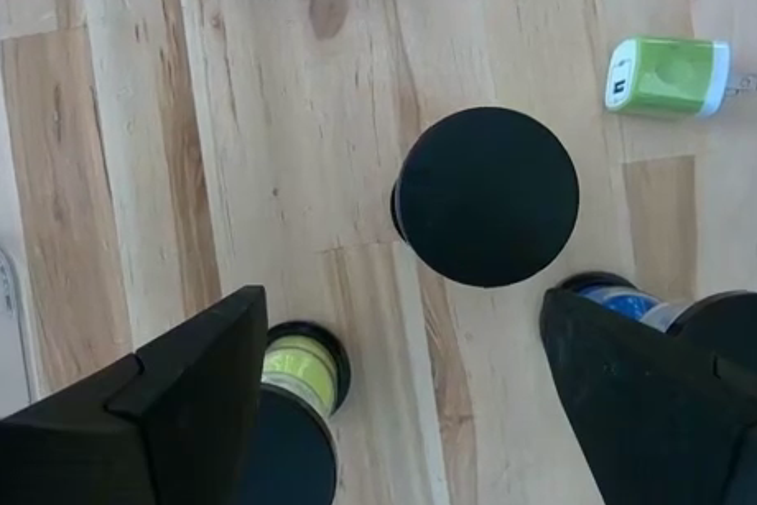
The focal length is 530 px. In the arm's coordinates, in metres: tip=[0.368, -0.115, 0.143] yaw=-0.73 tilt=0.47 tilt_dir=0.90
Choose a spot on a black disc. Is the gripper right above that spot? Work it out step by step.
Black disc: at (486, 196)
Spot straight below the gripper: (389, 307)
Offset right in the picture ~ 0.023 m
Offset up in the picture ~ 0.030 m
Picture right, in the arm's axes = (cos(yaw), sin(yaw)) = (cos(-0.73), sin(-0.73)) = (0.745, -0.667)
Picture up, in the arm's axes = (-sin(yaw), cos(yaw)) = (0.667, 0.745)
Move = offset right * picture right + offset up * picture up = 0.023 * (0.745, -0.667) + 0.030 * (0.667, 0.745) = (0.037, 0.007) m
New position = tip + move = (0.368, -0.115) + (0.037, 0.007) = (0.405, -0.108) m
Length of the move = sqrt(0.037**2 + 0.007**2) = 0.038 m
Lined up (within 0.02 m)? 0.038 >= 0.02, so no
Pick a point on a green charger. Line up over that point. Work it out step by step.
Green charger: at (665, 76)
Spot straight below the gripper: (389, 307)
Offset right in the picture ~ 0.107 m
Offset up in the picture ~ 0.088 m
Picture right, in the arm's axes = (cos(yaw), sin(yaw)) = (cos(-0.73), sin(-0.73)) = (0.745, -0.667)
Picture up, in the arm's axes = (-sin(yaw), cos(yaw)) = (0.667, 0.745)
Move = offset right * picture right + offset up * picture up = 0.107 * (0.745, -0.667) + 0.088 * (0.667, 0.745) = (0.138, -0.006) m
New position = tip + move = (0.368, -0.115) + (0.138, -0.006) = (0.506, -0.121) m
Length of the move = sqrt(0.138**2 + (-0.006)**2) = 0.138 m
Lined up before moving (within 0.02 m)? 0.138 >= 0.02, so no
